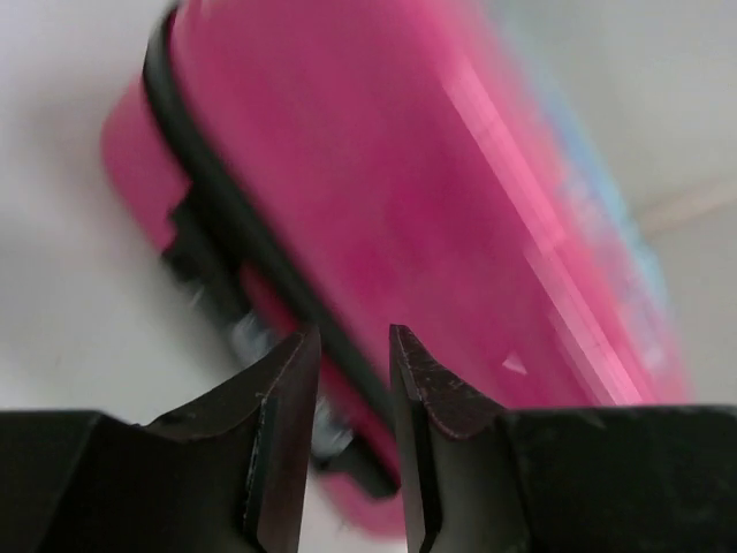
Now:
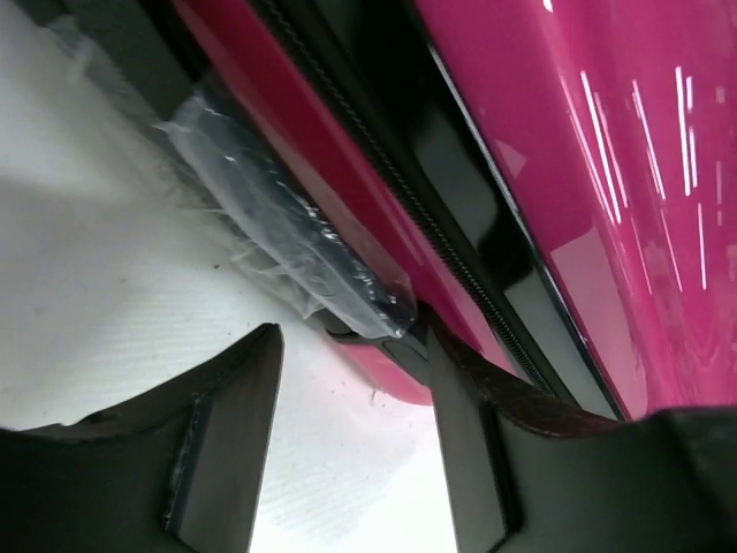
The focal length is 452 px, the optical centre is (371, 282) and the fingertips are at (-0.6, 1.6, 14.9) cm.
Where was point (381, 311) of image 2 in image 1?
[335, 432]
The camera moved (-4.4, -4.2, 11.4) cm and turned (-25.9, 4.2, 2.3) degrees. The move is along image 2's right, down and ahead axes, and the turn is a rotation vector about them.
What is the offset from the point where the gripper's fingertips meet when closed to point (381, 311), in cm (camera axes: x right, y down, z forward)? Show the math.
In image 1: (335, 432)
Lens distortion: small
With the camera's turn undone = (335, 432) rotated by (25.9, -4.2, -2.3) degrees = (305, 224)
Shift in y = 224 − 311 = -87 px
Pixels from centre = 224 − 282 = -58 px
Depth = (focal length × move down − pixels from centre × move ahead) / shift = (452 × (-4.2) − (-58) × 11.4) / (-87) = (-1898.4 − (-661.2)) / (-87) = -1237.2 / (-87) = 14.2 cm
Right of the camera = (x − centre x) × depth / focal length = (381 − 371) × 14.2 / 452 = 0.3 cm
Down from the camera = (y − centre y) × depth / focal length = (311 − 282) × 14.2 / 452 = 0.9 cm
Offset = (right, down, depth) − fingertips = (0.3, 0.9, 14.2) − (-0.6, 1.6, 14.9) = (0.9, -0.7, -0.7) cm
Would closing now pinch that exact spot? yes
